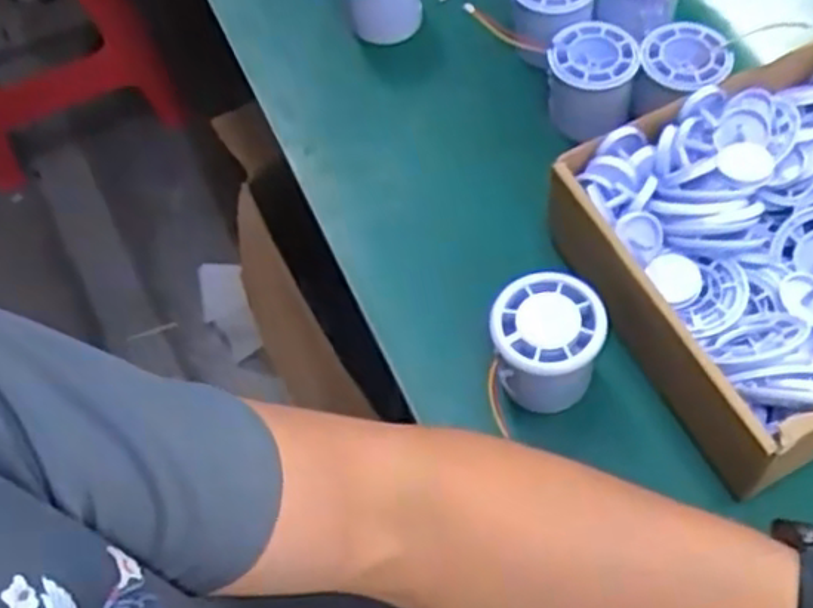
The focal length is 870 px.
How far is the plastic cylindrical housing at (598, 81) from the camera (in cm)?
56.1
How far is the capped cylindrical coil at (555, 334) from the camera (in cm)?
46.4
